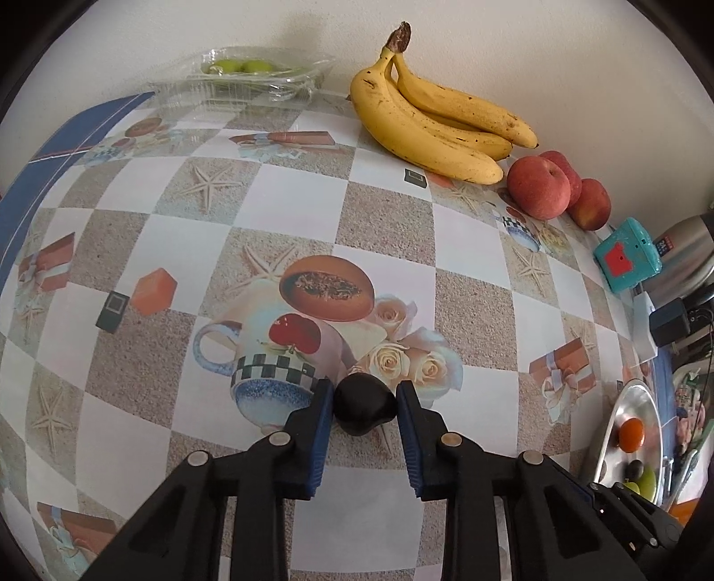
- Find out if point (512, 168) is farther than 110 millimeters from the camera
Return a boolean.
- true
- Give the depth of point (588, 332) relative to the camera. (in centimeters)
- 19.9 centimeters
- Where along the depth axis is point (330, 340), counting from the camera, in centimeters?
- 13.9 centimeters
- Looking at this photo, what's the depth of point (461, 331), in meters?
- 0.160 meters
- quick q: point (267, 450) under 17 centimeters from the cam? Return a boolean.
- true
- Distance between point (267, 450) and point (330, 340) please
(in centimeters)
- 7.4 centimeters
